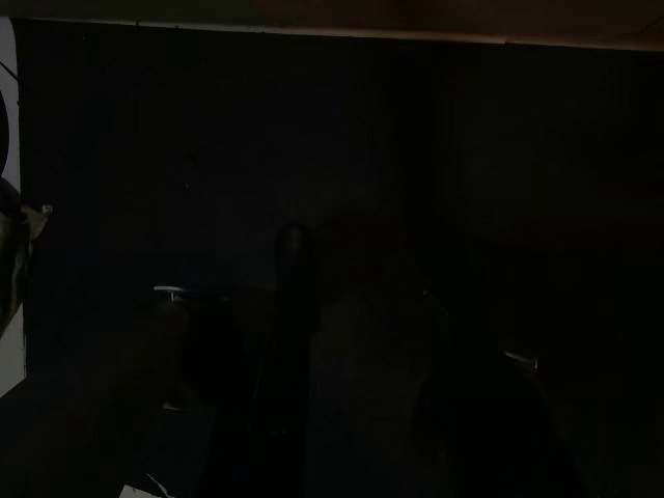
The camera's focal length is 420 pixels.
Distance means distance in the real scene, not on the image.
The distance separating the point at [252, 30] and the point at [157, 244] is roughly 37.1 centimeters.
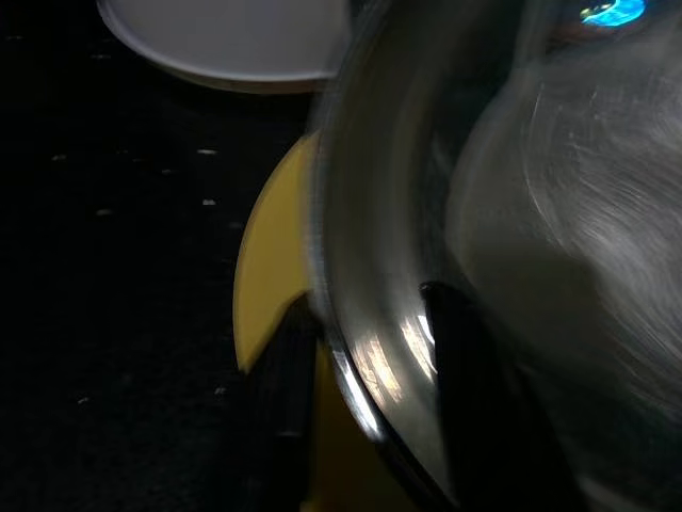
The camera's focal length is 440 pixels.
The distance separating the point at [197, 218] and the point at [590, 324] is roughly 14.9 centimeters.
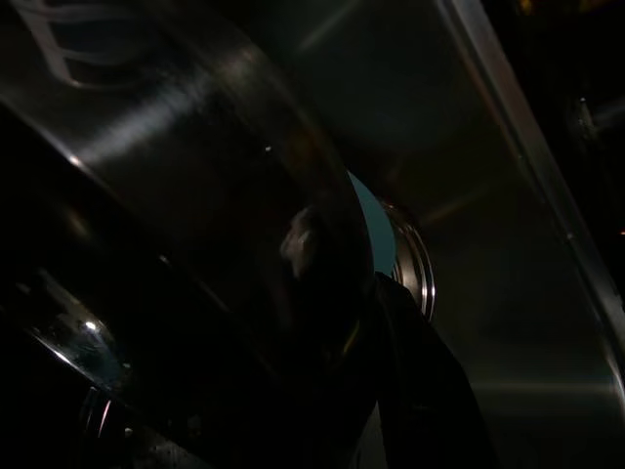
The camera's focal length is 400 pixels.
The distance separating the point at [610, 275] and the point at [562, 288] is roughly 4.0 centimeters.
